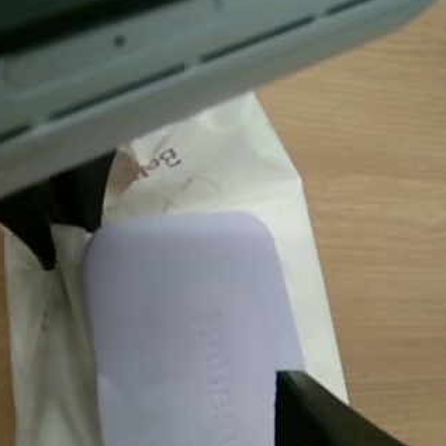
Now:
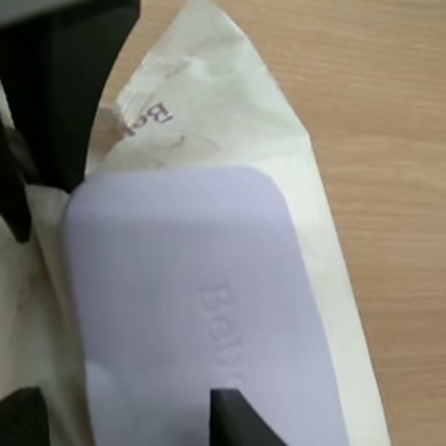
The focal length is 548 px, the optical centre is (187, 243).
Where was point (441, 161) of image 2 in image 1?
[425, 198]
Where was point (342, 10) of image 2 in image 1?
[335, 58]
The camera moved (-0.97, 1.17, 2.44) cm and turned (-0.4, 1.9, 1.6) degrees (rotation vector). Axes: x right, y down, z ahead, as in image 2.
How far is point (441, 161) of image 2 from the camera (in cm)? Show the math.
Same point in image 1: (425, 198)
Lens distortion: small
Without the rotation = (425, 198) rotated by (0.4, -1.9, -1.6) degrees = (402, 188)
Disparity in x = 402 - 441 = -39 px
Pixels from centre = 402 - 187 = 215 px
Depth = (focal length * move right - pixels from centre * move ahead) / disparity = (548 * (-0.97) - 215 * 2.44) / (-39) = (-531.56 - 524.6) / (-39) = -1056.16 / (-39) = 27.1 cm
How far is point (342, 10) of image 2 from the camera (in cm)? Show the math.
Same point in image 1: (335, 58)
Lens distortion: small
Without the rotation = (335, 58) rotated by (0.4, -1.9, -1.6) degrees = (311, 51)
Disparity in y = 51 - 10 = 41 px
Pixels from centre = 51 - 243 = -192 px
Depth = (focal length * move down - pixels from centre * move ahead) / disparity = (548 * 1.17 - (-192) * 2.44) / 41 = (641.16 - (-468.48)) / 41 = 1109.64 / 41 = 27.1 cm
